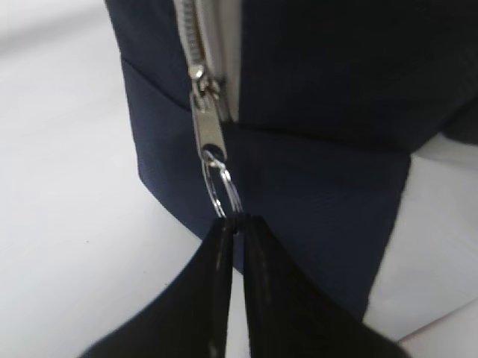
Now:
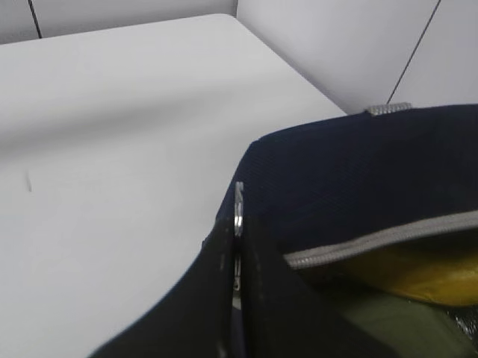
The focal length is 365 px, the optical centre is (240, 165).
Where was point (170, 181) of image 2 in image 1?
[99, 68]
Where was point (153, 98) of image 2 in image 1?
[61, 13]
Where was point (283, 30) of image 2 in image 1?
out of view
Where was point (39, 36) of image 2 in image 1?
out of view
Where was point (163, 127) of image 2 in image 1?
[79, 31]
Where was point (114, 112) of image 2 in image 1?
[15, 34]
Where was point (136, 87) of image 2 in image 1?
[38, 11]
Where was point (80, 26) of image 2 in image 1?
out of view
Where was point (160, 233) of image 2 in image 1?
[97, 111]
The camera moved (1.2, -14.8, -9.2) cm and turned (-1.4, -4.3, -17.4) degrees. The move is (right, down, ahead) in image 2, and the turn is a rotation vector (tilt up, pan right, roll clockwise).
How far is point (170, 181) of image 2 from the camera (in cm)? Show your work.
Match in image 1: (99, 68)
Lens distortion: small
Corrected for the turn = (99, 68) rotated by (1.4, 4.3, 17.4) degrees = (164, 28)
Parallax in y = 28 - 181 = -153 px
Pixels from centre = 28 - 165 = -137 px
Depth = (focal length · move down - pixels from centre · move ahead) / parallax = (365 · (-14.8) - (-137) · (-9.2)) / (-153) = (-5402 - 1260.4) / (-153) = -6662.4 / (-153) = 43.5 cm
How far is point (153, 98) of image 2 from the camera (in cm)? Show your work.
Match in image 1: (61, 13)
Lens distortion: small
Corrected for the turn = (61, 13) rotated by (1.4, 4.3, 17.4) degrees = (145, -35)
Parallax in y = -35 - 98 = -133 px
Pixels from centre = -35 - 165 = -200 px
Depth = (focal length · move down - pixels from centre · move ahead) / parallax = (365 · (-14.8) - (-200) · (-9.2)) / (-133) = (-5402 - 1840) / (-133) = -7242 / (-133) = 54.5 cm
